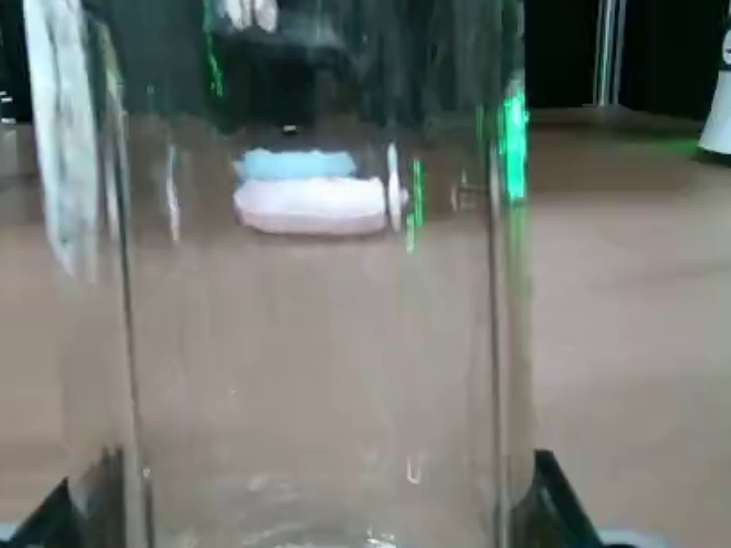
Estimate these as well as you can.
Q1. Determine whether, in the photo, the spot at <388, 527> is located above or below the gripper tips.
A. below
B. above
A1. A

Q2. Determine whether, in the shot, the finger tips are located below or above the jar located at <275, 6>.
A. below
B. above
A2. A

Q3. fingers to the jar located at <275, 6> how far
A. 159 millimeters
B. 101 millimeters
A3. B

